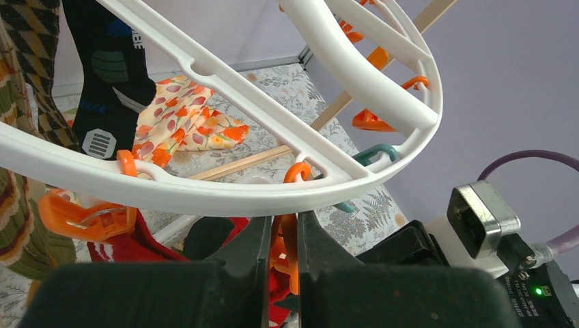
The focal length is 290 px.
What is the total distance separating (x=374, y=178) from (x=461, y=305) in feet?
0.312

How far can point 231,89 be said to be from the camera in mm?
131

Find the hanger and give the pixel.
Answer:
(205, 195)

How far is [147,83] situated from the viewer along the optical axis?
422mm

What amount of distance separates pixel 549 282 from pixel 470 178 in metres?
0.610

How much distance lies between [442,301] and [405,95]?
0.163 m

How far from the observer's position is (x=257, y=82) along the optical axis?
0.813 m

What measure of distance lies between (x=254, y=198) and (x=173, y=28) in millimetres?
89

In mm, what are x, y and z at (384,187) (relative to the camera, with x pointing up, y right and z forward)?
(-62, 282, 889)

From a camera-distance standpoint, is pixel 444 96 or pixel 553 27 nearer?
pixel 553 27

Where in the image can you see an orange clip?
(285, 249)

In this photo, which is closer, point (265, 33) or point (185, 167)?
point (185, 167)

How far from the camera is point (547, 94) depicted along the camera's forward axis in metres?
0.595

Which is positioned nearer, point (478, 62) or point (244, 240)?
point (244, 240)

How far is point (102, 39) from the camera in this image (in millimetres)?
343

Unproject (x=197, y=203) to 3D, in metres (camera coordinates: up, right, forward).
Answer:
(-0.012, -0.031, 0.099)

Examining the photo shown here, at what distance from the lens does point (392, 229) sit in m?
0.824

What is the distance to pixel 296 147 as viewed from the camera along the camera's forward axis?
0.413 ft

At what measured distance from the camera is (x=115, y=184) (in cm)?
8.9
